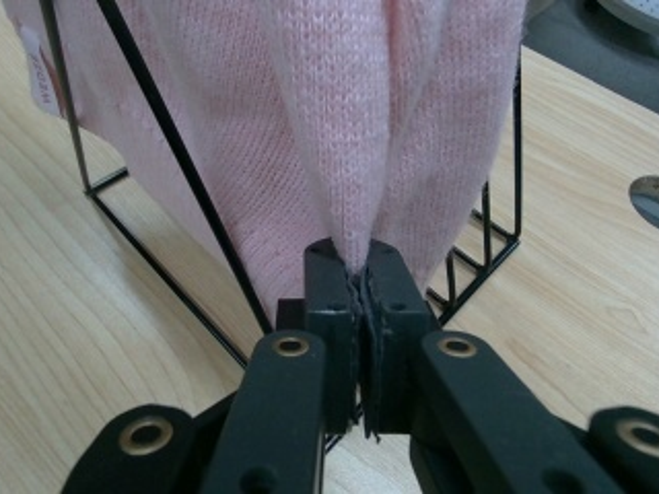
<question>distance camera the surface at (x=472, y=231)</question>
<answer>26.0 centimetres.</answer>
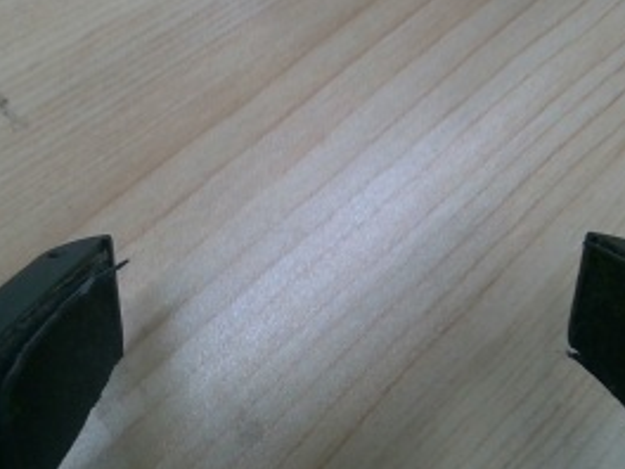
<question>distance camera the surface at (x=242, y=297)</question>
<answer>11.6 centimetres.</answer>
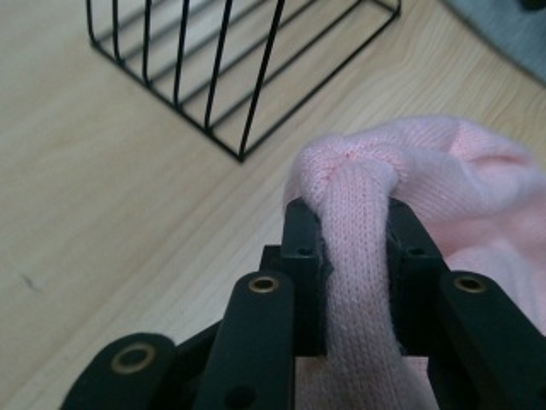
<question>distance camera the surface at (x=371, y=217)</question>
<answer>9.0 centimetres.</answer>
